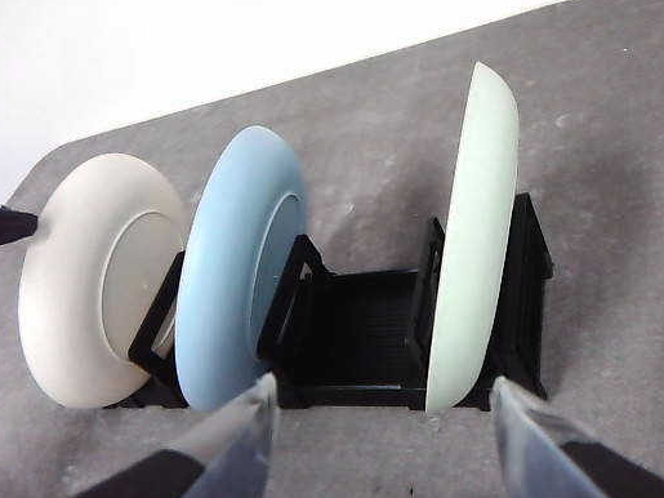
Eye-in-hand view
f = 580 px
Query: How far is it, along the gripper's heading, from the fingertips to the light blue plate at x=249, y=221?
Result: Roughly 21.3 cm ahead of the tips.
Query: Follow the gripper's pointing line: does it get within 4.5 cm of the light blue plate?
Result: nope
